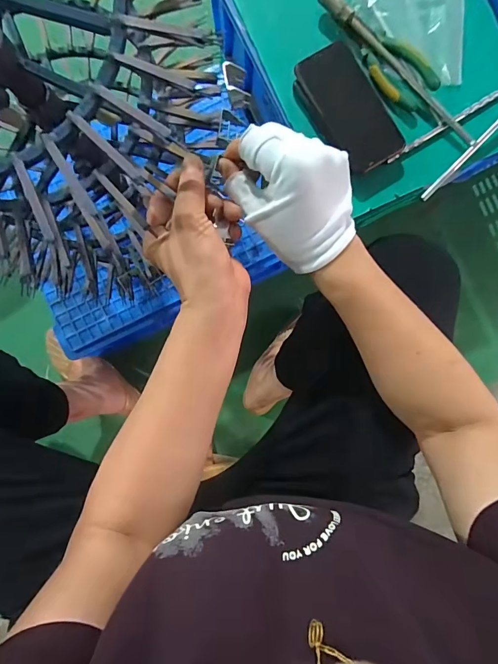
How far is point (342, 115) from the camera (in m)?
0.489
